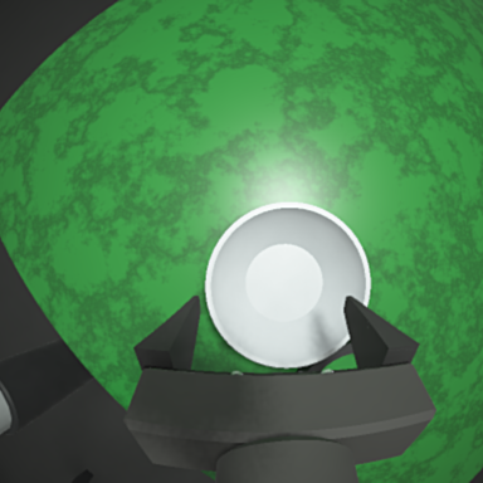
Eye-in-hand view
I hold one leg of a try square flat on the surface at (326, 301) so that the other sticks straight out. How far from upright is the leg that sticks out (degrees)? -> 51
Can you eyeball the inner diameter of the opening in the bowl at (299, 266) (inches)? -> 4.2
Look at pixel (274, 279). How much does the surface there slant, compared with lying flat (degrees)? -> 0
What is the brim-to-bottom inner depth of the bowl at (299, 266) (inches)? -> 1.4
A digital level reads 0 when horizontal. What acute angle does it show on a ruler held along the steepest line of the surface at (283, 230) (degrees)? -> 54
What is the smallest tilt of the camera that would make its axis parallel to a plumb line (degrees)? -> 5
